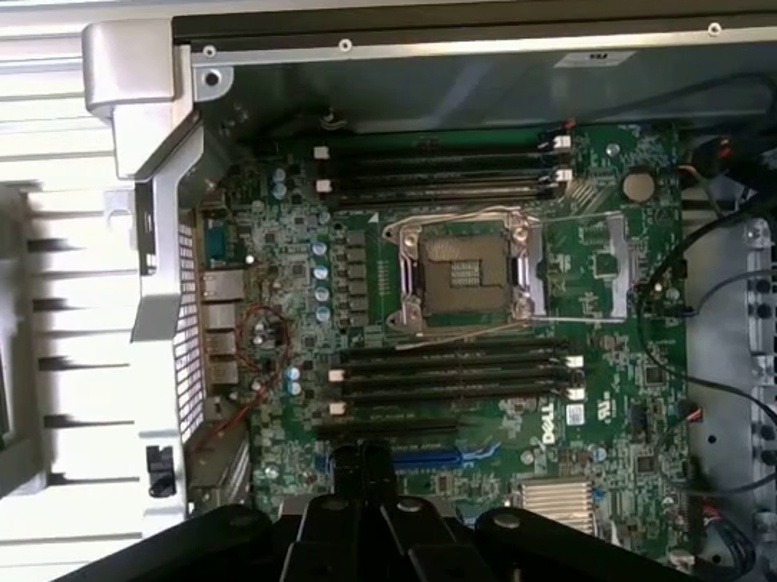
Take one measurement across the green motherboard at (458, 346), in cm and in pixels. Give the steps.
True size ~ 25.2 cm
Endpoints: (243, 353), (636, 342)
Size in the image = sqrt((636 - 243)**2 + (353 - 342)**2) = 393 px
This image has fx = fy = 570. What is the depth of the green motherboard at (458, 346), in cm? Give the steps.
Depth = focal length * true size / size in the image = 570 * 25.2 / 393 = 36.5 cm
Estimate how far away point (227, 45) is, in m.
0.206
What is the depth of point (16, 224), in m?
0.372
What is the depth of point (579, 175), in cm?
35.6
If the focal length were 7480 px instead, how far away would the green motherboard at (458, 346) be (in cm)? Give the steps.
Depth = focal length * true size / size in the image = 7480 * 25.2 / 393 = 479.6 cm
